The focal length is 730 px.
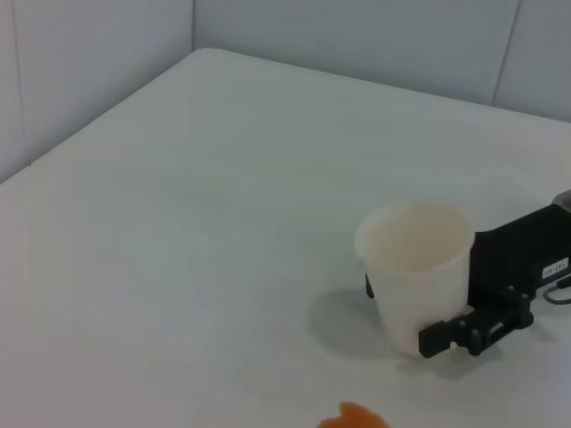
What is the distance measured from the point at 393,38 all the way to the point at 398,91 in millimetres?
63

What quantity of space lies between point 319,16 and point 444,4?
5.73 inches

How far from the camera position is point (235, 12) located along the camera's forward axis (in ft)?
2.944

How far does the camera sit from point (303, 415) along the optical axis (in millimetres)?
420

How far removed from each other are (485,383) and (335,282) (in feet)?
0.416

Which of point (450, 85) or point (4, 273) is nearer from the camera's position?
point (4, 273)

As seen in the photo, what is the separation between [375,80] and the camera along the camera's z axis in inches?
35.53

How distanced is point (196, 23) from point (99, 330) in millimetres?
556

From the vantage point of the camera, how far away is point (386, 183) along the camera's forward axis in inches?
26.87

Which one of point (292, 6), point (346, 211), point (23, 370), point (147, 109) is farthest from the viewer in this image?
point (292, 6)

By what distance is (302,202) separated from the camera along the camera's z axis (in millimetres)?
630

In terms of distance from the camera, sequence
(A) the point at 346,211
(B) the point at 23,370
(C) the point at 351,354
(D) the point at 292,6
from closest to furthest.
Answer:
(B) the point at 23,370 → (C) the point at 351,354 → (A) the point at 346,211 → (D) the point at 292,6

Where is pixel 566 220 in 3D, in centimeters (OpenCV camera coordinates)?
(18.3, 0.4, 48.3)

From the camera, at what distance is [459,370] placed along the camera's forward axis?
1.549 feet

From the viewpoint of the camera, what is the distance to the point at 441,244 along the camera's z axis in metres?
0.454

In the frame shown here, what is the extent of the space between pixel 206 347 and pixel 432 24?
54.0 cm

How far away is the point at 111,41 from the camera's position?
2.338ft

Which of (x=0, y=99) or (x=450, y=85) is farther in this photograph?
(x=450, y=85)

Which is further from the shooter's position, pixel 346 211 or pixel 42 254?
pixel 346 211

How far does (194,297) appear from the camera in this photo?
498 mm

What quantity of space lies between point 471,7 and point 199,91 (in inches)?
12.52

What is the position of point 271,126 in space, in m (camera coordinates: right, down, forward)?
(-0.015, -0.092, 0.758)

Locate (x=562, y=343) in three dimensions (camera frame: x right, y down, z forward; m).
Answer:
(0.191, 0.090, 0.511)
